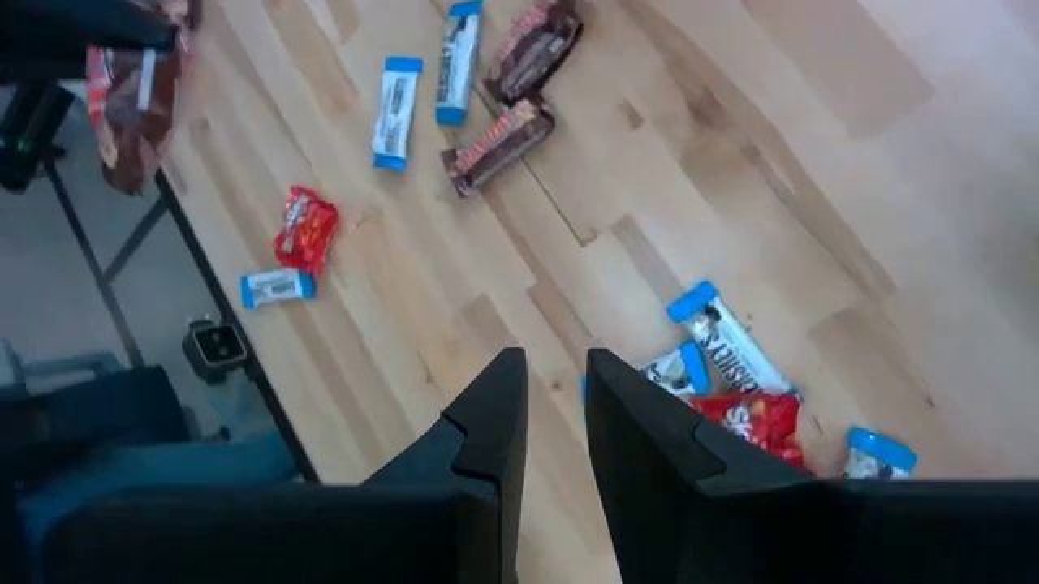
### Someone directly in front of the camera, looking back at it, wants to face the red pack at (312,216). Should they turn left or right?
Right.

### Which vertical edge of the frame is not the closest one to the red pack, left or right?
Right.

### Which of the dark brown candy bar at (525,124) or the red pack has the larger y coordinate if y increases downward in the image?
The red pack.

